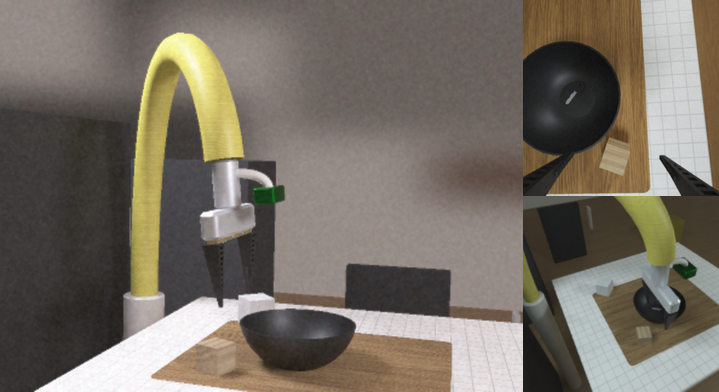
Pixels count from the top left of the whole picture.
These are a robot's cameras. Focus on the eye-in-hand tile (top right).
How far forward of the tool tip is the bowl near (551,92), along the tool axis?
Looks like 11.7 centimeters.
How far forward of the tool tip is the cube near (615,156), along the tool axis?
Looks like 6.9 centimeters.
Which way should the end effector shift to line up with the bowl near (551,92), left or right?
Left, no doubt.
